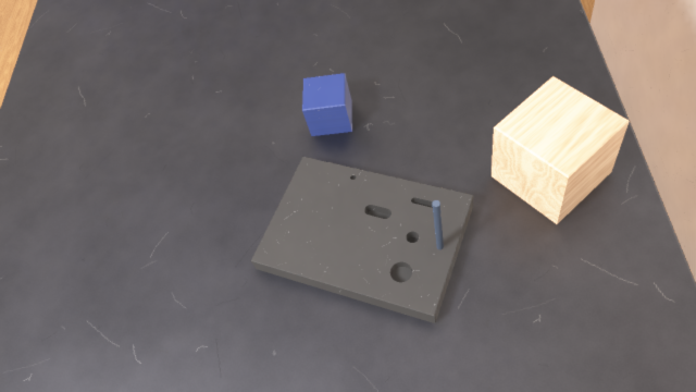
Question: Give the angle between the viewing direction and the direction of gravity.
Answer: Around 34 deg.

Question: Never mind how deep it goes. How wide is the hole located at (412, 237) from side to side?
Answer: Around 0.9 centimeters.

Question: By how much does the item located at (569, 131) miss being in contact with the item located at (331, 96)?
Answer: Around 11.5 centimeters.

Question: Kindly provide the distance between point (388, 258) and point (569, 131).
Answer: Around 13.9 centimeters.

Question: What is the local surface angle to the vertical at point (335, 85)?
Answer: Around 90 deg.

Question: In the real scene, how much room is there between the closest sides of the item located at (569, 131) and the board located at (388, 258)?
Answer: Around 2.6 centimeters.

